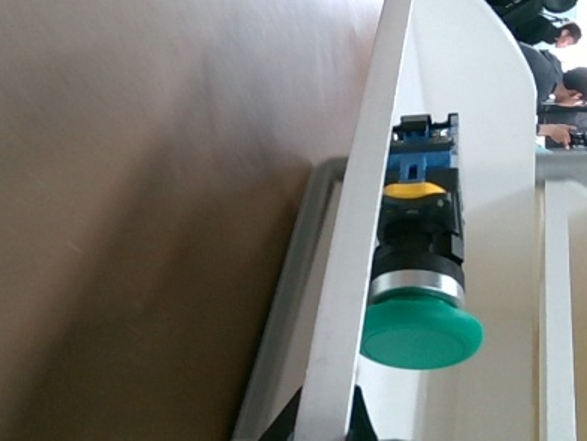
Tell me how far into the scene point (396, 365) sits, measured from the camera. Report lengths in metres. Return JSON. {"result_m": 0.199}
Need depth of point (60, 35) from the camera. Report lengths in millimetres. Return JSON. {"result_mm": 180}
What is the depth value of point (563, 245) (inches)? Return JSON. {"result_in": 11.9}
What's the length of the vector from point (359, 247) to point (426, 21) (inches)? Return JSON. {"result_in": 5.8}
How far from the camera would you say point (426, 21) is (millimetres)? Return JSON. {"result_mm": 257}
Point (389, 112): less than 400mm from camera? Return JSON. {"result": true}
